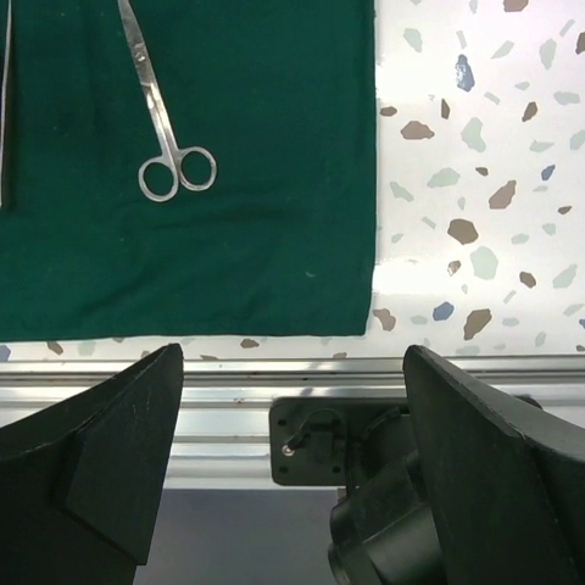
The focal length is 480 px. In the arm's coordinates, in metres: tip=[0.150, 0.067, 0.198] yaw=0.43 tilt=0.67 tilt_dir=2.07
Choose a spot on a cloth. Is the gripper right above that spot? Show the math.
Cloth: pixel (267, 79)
Spot straight below the gripper: (310, 269)
Gap right in the image ≈ -0.028 m
Gap up in the image ≈ 0.123 m
Image right, in the arm's axes = (cos(yaw), sin(yaw)) = (cos(0.43), sin(0.43)) = (0.909, 0.417)
Image up, in the arm's axes = (-sin(yaw), cos(yaw)) = (-0.417, 0.909)
Move = gap right × image right + gap up × image up = -0.028 × (0.909, 0.417) + 0.123 × (-0.417, 0.909) = (-0.077, 0.100) m
Goal = tip + move = (0.150, 0.067) + (-0.077, 0.100) = (0.073, 0.167) m
Distance to move = √((-0.077)² + 0.100²) = 0.126 m
Lined up (within 0.02 m)? 0.126 ≥ 0.02, so no
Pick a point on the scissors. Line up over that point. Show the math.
Scissors: pixel (172, 155)
Spot straight below the gripper: (310, 269)
Gap right in the image ≈ -0.092 m
Gap up in the image ≈ 0.076 m
Image right, in the arm's axes = (cos(yaw), sin(yaw)) = (cos(0.43), sin(0.43)) = (0.909, 0.417)
Image up, in the arm's axes = (-sin(yaw), cos(yaw)) = (-0.417, 0.909)
Move = gap right × image right + gap up × image up = -0.092 × (0.909, 0.417) + 0.076 × (-0.417, 0.909) = (-0.115, 0.031) m
Goal = tip + move = (0.150, 0.067) + (-0.115, 0.031) = (0.035, 0.098) m
Distance to move = √((-0.115)² + 0.031²) = 0.119 m
Lined up before moving (within 0.02 m)? 0.119 ≥ 0.02, so no
